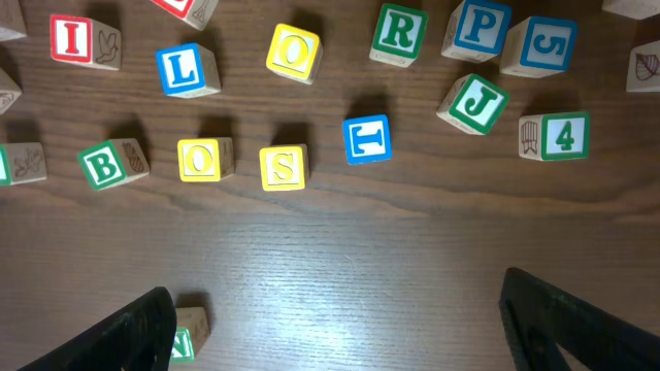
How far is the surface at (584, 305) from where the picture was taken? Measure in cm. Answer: 7.0
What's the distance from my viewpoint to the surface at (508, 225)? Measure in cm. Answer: 25.9
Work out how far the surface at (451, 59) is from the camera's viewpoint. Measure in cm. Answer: 24.2
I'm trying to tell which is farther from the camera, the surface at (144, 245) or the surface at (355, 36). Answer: surface at (144, 245)
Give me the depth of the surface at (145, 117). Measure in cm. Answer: 26.3
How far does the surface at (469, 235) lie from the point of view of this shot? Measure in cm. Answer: 26.3
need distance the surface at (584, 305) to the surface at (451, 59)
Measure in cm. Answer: 21.1
